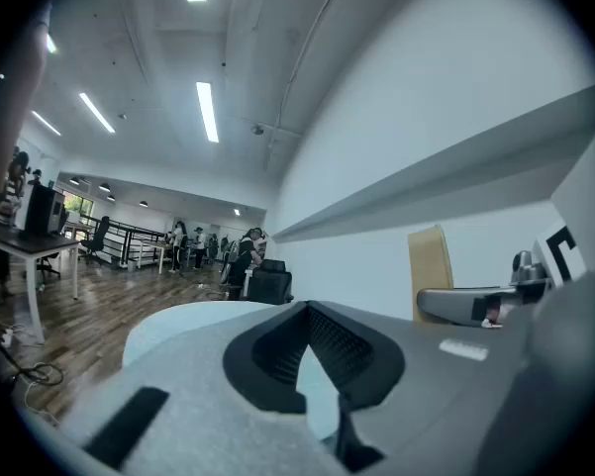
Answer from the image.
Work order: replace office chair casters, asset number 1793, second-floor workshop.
Input: Tell me how far into the scene the spot at (305, 128) sits, measured from the camera. [metres]
Output: about 1.95 meters
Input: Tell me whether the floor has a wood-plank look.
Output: Yes, it does
Input: how far away is the table located at (179, 325) from the spot at (269, 161)
[metres]
Output: about 3.19 meters
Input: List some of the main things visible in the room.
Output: Tables, office chairs, people, ceiling lights
Input: What is the depth value of the table located at (179, 325) in metres?
Output: about 0.54 meters
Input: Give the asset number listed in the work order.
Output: The asset number listed is 1793.
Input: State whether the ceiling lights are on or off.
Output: On
Input: Tell me the distance from the viewpoint to the spot at (199, 164). [metres]
Output: about 3.00 meters
